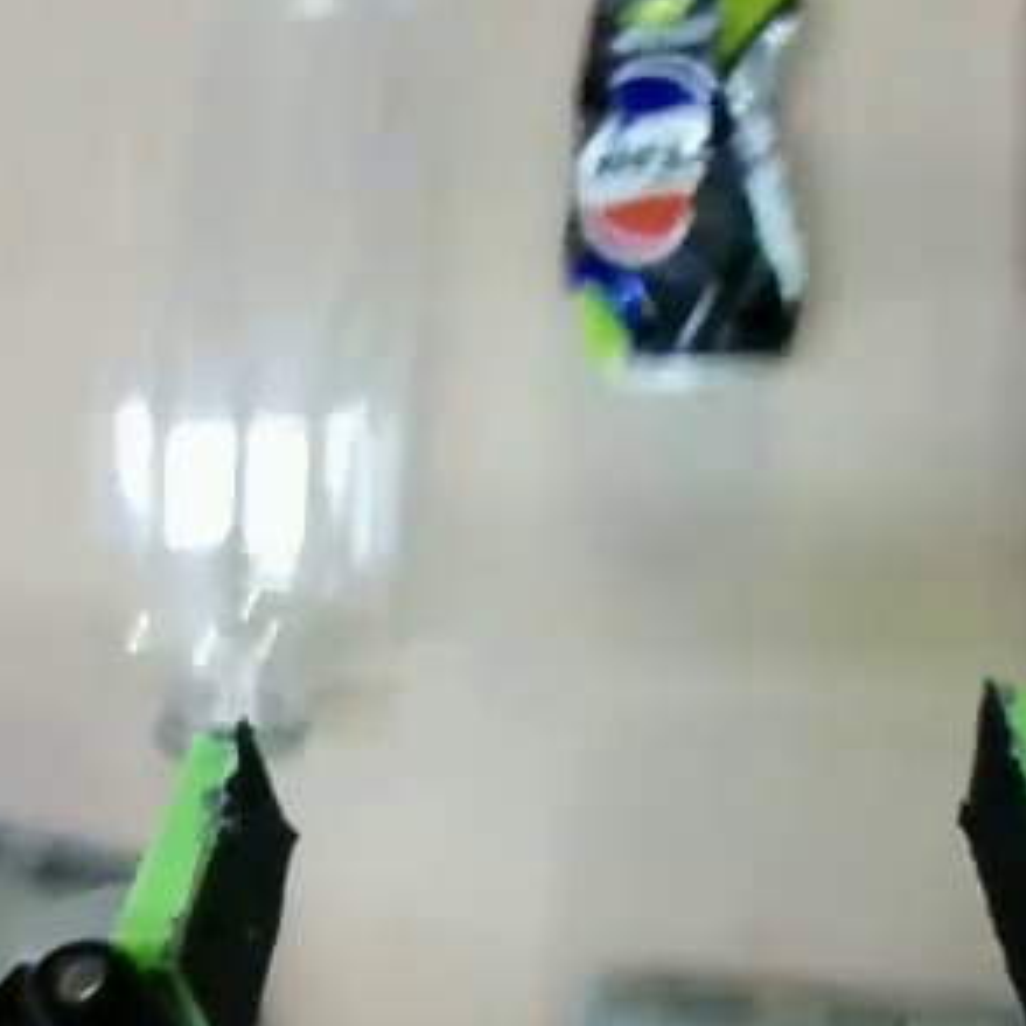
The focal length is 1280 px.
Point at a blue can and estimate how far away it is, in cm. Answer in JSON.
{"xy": [681, 152], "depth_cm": 28.3}
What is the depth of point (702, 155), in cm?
28.1
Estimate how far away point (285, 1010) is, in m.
0.367
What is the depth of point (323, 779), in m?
0.360
